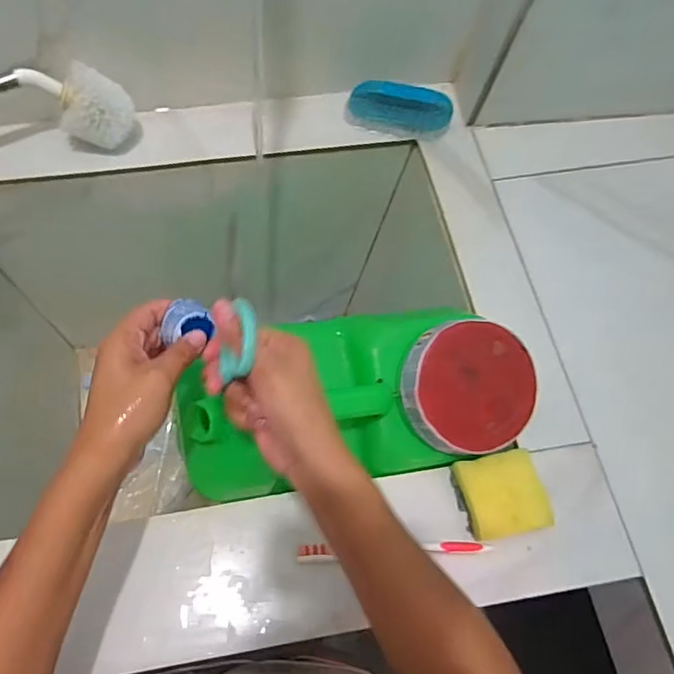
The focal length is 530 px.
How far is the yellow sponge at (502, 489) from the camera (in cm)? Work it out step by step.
Opposite edges: (461, 505), (543, 483)
Physical size across the line of sight: about 8.0 cm
Size in the image = sqrt((543 - 461)^2 + (505 - 483)^2) = 85 px
Depth = focal length * physical size / size in the image = 530 * 8.0 / 85 = 49.9 cm
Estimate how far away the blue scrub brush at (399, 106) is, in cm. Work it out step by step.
Opposite edges: (347, 101), (452, 118)
Physical size across the line of sight: about 12.8 cm
Size in the image = sqrt((452 - 347)^2 + (118 - 101)^2) = 106 px
Depth = focal length * physical size / size in the image = 530 * 12.8 / 106 = 64.0 cm
